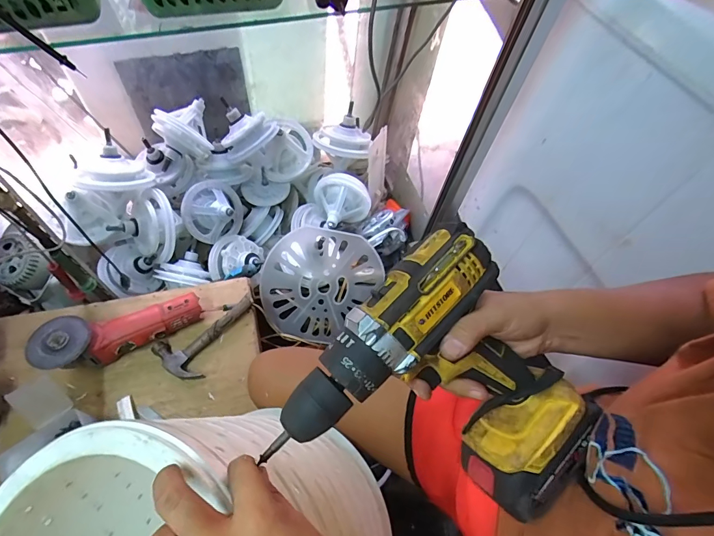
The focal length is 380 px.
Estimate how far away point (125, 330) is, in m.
0.652
